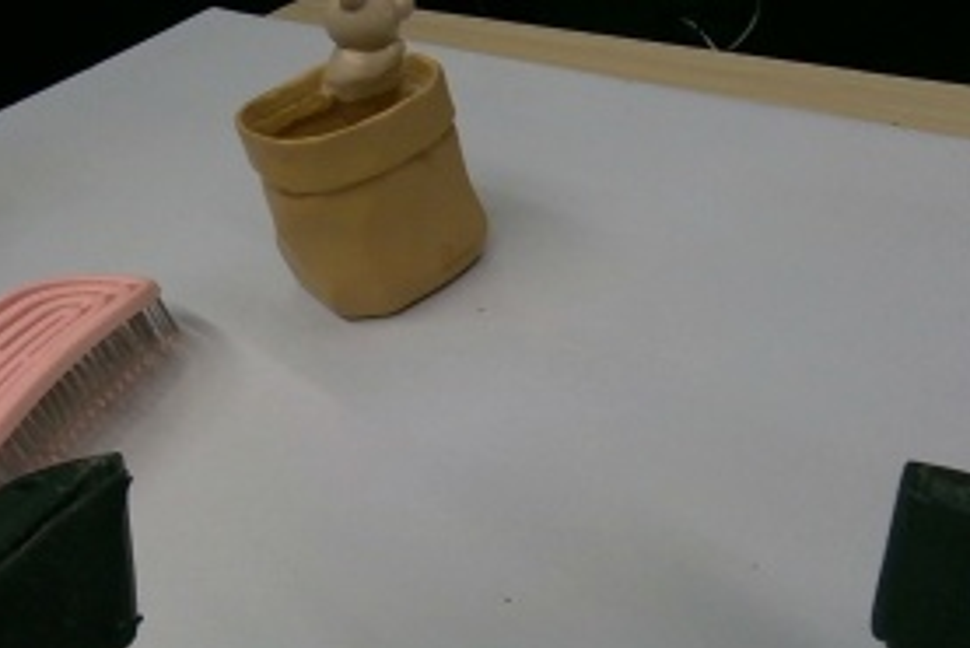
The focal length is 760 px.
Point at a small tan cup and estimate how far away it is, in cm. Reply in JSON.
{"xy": [358, 162], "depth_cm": 25.7}
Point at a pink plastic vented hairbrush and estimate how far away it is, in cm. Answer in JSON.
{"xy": [12, 387], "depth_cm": 25.0}
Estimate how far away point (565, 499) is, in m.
0.225
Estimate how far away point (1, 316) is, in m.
0.288
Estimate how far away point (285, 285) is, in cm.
33.0
